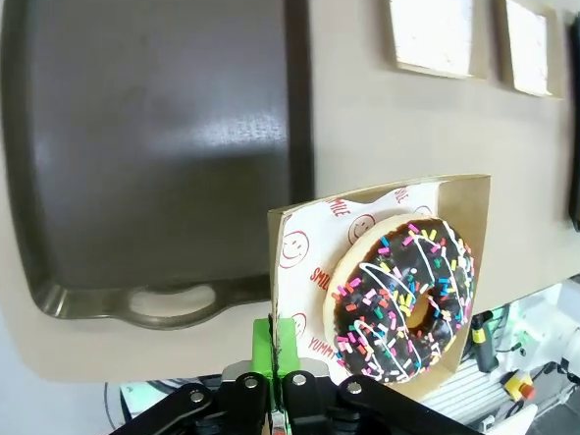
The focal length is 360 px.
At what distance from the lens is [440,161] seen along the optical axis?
1.295 feet

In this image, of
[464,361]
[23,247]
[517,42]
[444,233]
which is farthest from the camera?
[464,361]

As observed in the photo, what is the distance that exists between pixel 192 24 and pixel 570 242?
707 millimetres

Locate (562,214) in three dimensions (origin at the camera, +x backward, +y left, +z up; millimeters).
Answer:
(-500, -483, 9)

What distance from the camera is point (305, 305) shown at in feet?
0.506

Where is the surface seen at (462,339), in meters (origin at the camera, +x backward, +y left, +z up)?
(-0.200, -0.111, -0.077)

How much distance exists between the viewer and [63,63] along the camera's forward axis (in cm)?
25.5

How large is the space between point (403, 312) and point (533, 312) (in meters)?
0.801

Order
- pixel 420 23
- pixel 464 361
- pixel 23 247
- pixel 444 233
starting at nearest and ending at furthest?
pixel 444 233
pixel 23 247
pixel 420 23
pixel 464 361

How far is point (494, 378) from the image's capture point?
785 mm

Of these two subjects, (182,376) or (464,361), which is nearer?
(182,376)

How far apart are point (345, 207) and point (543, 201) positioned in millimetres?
506

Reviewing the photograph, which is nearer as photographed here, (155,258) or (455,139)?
(155,258)

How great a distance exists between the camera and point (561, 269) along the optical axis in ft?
1.776

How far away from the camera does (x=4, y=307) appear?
0.288 meters

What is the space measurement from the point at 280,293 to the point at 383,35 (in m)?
0.313

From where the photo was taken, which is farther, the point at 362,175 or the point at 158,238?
the point at 362,175

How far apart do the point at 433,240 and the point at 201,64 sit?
24.5 centimetres

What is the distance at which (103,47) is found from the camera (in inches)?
10.34

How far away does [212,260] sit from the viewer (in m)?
0.341

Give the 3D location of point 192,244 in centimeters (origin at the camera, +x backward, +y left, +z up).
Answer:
(-33.2, 9.3, -2.5)

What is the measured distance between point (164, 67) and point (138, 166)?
92 millimetres

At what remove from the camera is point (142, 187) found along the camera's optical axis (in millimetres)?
305
